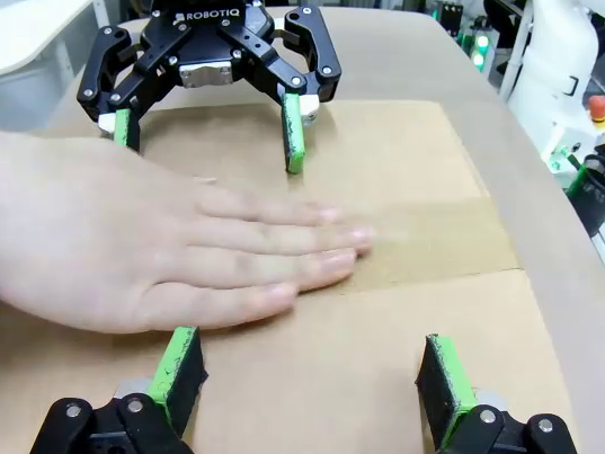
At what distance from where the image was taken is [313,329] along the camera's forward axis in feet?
0.529

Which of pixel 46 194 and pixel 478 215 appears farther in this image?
pixel 478 215

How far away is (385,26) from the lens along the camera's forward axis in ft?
2.027

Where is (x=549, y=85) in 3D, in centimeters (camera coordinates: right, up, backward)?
(37.0, 21.4, -51.1)

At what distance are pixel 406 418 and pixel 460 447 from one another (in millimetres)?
61

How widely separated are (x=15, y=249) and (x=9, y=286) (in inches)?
0.50

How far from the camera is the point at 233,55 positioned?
0.707 ft

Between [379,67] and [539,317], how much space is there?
0.437 meters

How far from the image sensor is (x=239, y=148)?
0.236m

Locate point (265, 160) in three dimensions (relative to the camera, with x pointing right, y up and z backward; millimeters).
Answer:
(-21, 38, -229)

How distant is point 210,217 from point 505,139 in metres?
0.389

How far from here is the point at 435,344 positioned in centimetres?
12.3

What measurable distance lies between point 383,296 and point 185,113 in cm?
18.1

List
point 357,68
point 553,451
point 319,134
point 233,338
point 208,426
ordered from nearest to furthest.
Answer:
point 553,451, point 208,426, point 233,338, point 319,134, point 357,68

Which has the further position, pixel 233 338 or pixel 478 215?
pixel 478 215

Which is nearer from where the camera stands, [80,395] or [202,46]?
[80,395]

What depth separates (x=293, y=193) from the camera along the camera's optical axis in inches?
8.32

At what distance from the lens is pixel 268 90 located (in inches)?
9.03

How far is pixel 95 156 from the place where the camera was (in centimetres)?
13.8

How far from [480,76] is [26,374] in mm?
602

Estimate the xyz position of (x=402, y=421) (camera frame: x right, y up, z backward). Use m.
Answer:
(0.037, -0.071, -0.136)

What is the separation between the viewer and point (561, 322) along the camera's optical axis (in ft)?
0.897

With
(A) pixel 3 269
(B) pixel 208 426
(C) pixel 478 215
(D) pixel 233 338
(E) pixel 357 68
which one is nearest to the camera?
(A) pixel 3 269
